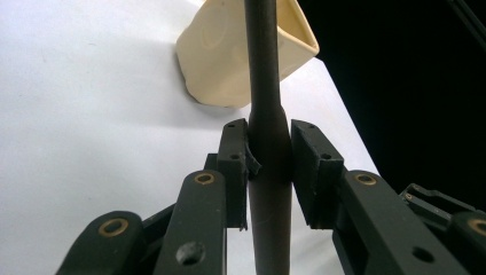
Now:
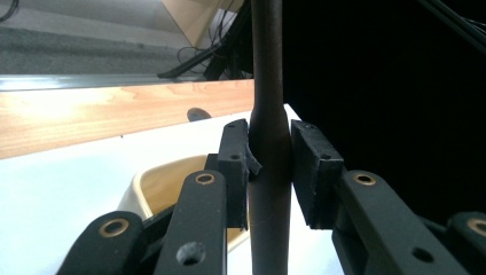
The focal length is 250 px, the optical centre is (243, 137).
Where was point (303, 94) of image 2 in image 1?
hidden
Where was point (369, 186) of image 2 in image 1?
on the gripper
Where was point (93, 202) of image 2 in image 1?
[166, 22]
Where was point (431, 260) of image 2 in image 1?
on the gripper
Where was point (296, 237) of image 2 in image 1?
hidden
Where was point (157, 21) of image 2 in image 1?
out of view
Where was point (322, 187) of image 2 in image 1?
on the gripper
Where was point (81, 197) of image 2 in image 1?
[158, 13]
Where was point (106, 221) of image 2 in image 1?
on the gripper
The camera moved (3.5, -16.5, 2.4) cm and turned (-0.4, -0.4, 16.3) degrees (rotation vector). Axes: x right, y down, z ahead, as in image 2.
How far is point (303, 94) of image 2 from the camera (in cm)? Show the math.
In image 1: hidden, so can't triangulate
Depth ≈ 132.4 cm
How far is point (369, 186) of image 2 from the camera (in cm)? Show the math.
In image 1: it moves with the camera, so can't triangulate
Depth ≈ 6.9 cm
